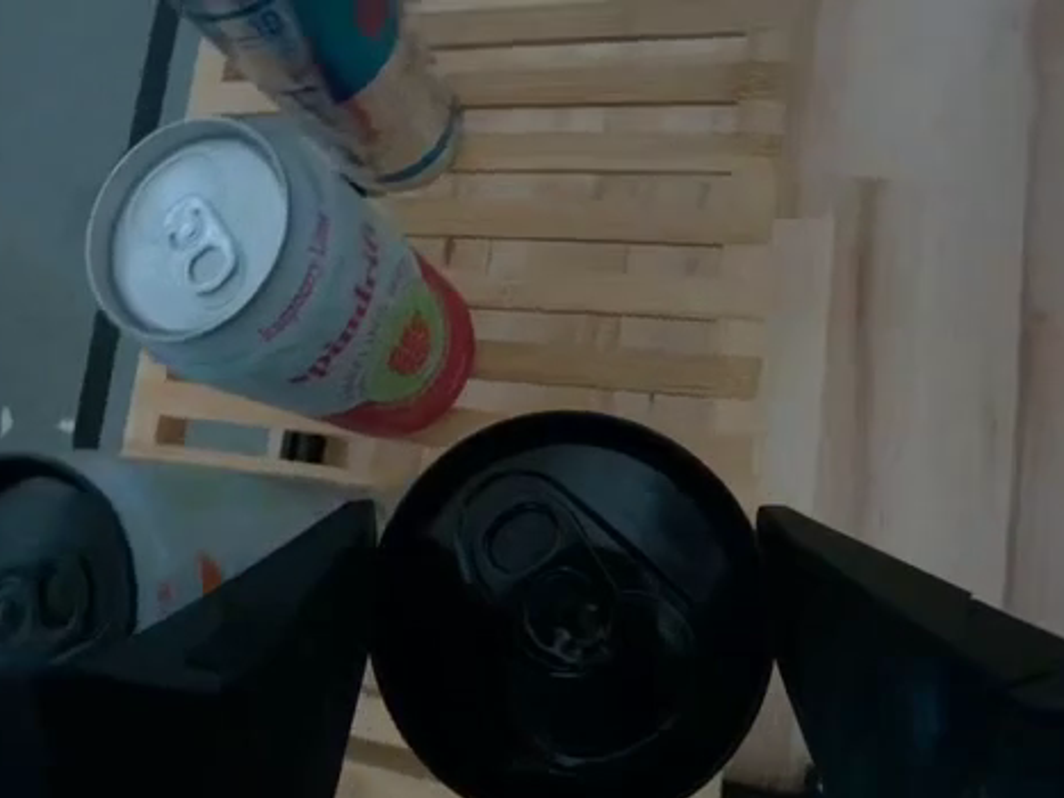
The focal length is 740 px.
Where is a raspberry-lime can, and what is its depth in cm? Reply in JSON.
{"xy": [256, 274], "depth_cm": 15.9}
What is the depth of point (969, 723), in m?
0.064
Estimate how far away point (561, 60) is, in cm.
27.1
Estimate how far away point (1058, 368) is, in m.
0.368
